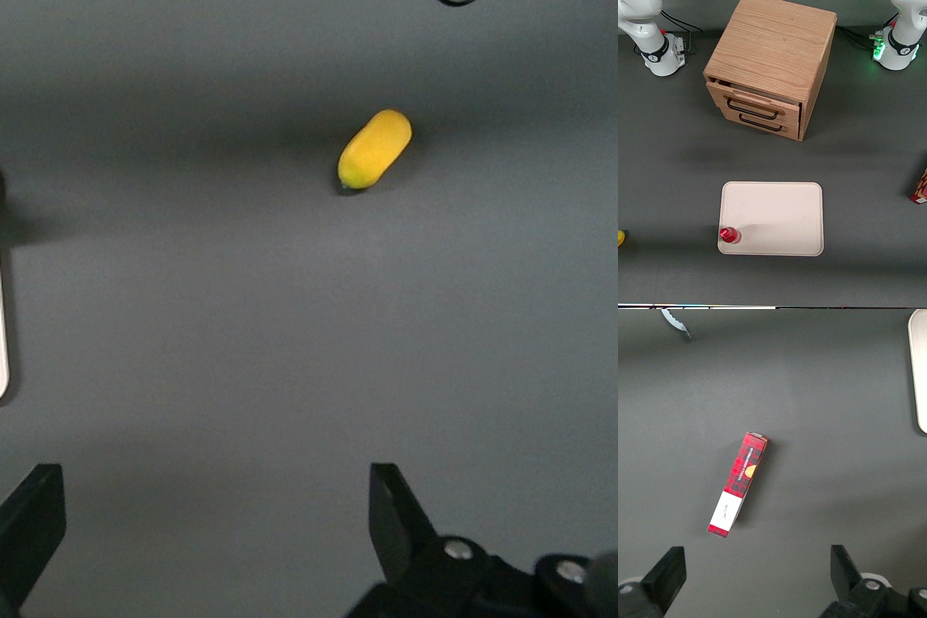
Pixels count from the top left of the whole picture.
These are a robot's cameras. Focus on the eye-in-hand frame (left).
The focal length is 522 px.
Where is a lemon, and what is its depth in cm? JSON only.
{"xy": [374, 148], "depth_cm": 48.5}
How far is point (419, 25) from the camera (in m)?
0.530
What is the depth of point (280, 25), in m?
0.532
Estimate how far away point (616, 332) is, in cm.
53.2
